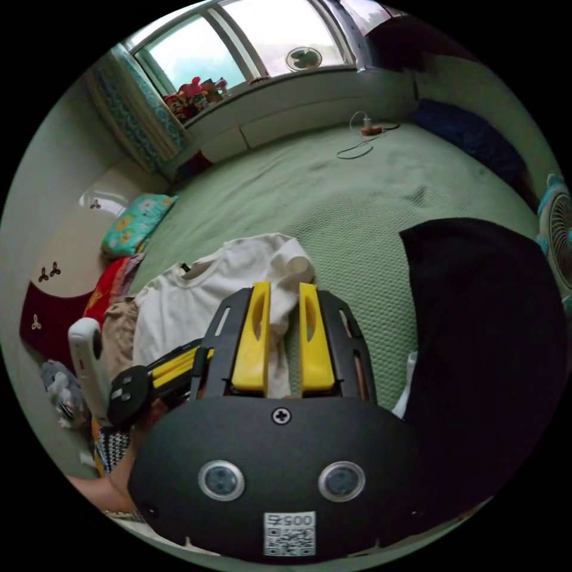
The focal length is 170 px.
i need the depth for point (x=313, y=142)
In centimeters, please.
66.6 cm
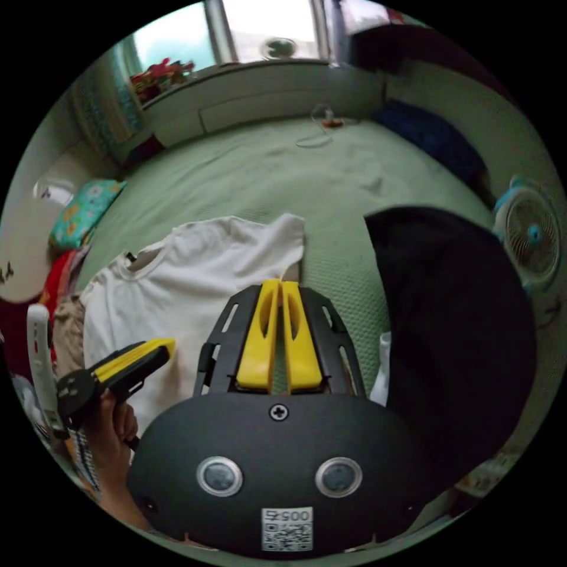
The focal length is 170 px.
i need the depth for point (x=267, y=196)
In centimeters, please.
33.5 cm
